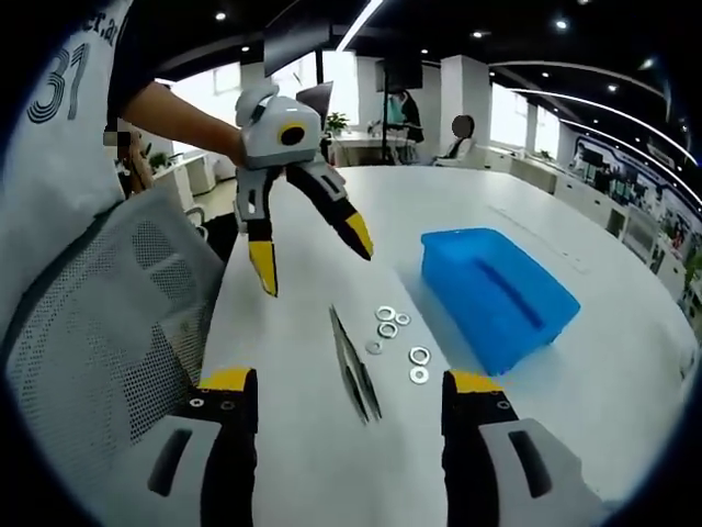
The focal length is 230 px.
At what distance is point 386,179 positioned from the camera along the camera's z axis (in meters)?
0.665

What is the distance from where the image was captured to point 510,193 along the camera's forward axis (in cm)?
63.3

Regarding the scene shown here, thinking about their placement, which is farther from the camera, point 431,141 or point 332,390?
point 431,141

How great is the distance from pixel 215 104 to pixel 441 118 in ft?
14.297

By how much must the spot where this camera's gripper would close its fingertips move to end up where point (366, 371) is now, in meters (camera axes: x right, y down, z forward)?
(0.006, 0.021, 0.048)

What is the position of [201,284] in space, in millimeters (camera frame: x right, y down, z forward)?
(-205, 22, 263)

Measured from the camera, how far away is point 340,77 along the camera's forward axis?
3172mm

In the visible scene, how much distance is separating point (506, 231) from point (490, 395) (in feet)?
1.411

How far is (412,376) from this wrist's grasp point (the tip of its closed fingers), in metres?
0.067

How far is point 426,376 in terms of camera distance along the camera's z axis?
168 mm

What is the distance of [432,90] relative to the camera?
336.8 cm

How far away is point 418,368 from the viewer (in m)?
0.175

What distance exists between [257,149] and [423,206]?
380 millimetres

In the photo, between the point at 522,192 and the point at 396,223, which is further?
the point at 522,192

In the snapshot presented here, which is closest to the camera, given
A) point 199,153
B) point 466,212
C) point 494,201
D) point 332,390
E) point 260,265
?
point 332,390

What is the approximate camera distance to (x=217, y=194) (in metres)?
3.177

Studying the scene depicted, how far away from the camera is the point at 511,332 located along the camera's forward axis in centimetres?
19.4

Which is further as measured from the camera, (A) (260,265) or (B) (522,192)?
(B) (522,192)

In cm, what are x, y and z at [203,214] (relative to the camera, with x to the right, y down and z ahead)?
(-78.1, -27.8, 99.9)

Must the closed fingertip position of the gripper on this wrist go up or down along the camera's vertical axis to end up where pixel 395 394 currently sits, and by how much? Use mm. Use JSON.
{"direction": "down", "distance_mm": 35}

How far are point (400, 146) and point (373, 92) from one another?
2252 millimetres

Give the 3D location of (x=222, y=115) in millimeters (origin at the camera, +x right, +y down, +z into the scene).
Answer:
(-2447, -2831, 3097)

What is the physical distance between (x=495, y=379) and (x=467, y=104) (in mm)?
4538

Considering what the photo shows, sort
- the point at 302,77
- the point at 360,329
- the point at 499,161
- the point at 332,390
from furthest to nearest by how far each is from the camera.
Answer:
the point at 302,77
the point at 499,161
the point at 360,329
the point at 332,390

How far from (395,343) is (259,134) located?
22.3 centimetres

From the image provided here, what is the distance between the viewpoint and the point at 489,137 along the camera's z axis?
3.401 meters

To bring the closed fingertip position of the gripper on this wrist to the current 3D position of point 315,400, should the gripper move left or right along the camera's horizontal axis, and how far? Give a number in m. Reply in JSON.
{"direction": "left", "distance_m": 0.033}
